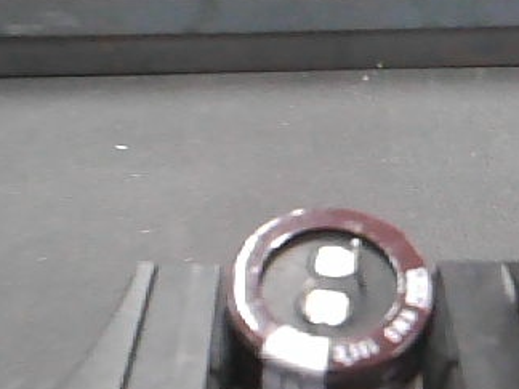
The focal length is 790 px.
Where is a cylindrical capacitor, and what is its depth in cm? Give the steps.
Location: (330, 290)
Opposite edges: (237, 362), (418, 362)
Size in the image = 418 - 237 = 181 px
Physical size ~ 2.4 cm
Distance from the camera = focal length * physical size / size in the image = 790 * 2.4 / 181 = 10.5 cm
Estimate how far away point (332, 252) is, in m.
0.122
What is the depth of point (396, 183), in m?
0.554
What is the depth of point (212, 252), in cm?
49.5
